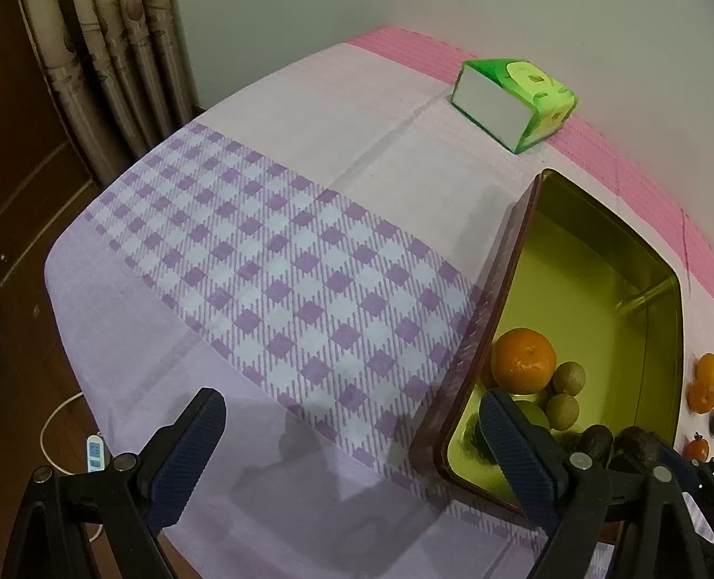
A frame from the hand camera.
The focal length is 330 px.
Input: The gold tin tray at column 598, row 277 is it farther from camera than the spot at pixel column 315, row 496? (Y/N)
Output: Y
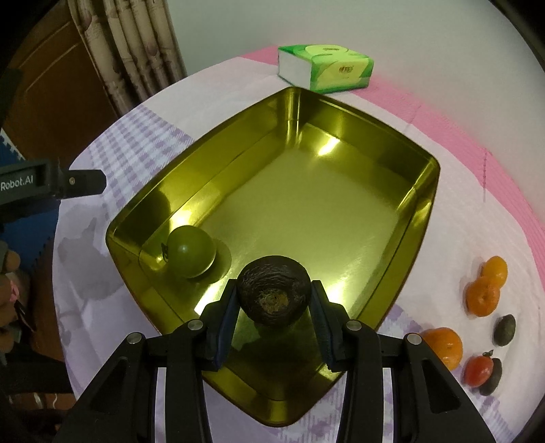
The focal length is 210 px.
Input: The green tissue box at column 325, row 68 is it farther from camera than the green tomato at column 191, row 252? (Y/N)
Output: Y
